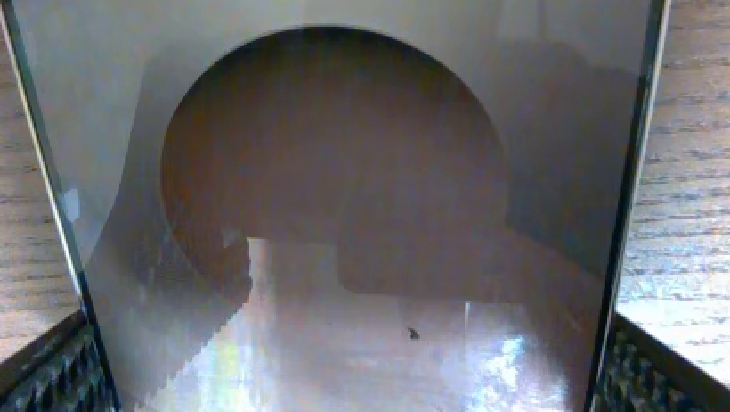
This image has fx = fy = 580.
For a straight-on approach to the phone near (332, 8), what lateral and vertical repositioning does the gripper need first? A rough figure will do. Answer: Centering the claw on the phone near (332, 8) means moving it 0 in to the left and 2 in up.
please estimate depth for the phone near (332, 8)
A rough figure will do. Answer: From the lens, the phone near (332, 8) is about 3 in away.
